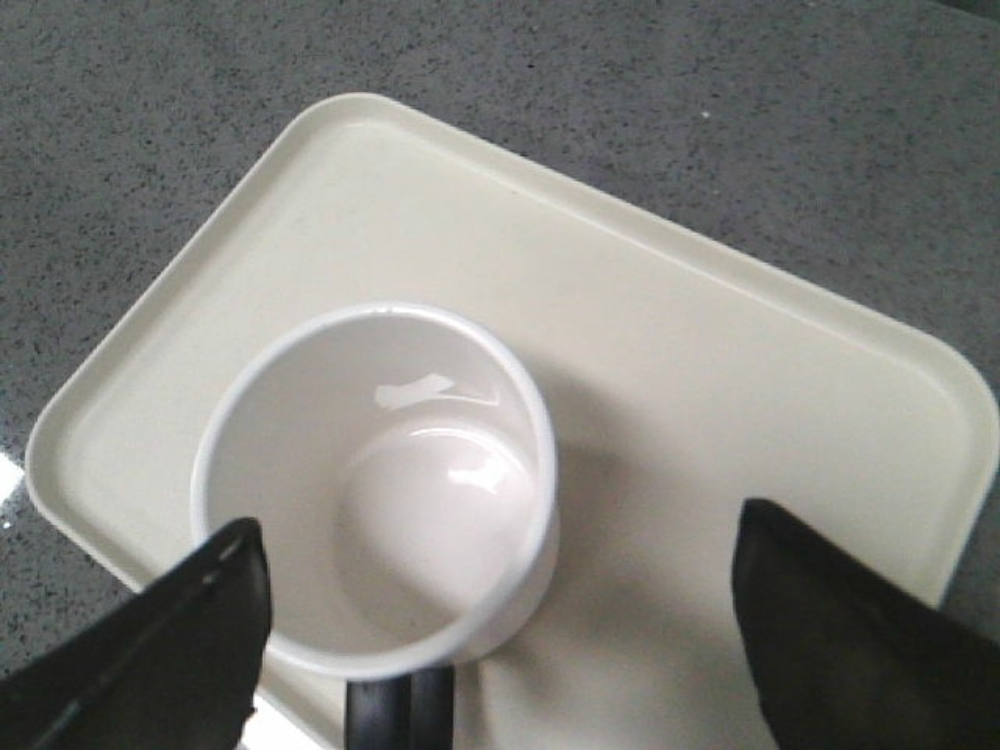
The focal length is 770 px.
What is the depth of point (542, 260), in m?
0.310
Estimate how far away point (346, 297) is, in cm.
31.6
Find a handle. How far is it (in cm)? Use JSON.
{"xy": [402, 714], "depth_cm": 20.6}
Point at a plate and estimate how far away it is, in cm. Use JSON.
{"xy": [735, 377], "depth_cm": 28.0}
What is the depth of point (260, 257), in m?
0.330
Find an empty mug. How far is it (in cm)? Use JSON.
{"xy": [377, 486], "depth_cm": 28.1}
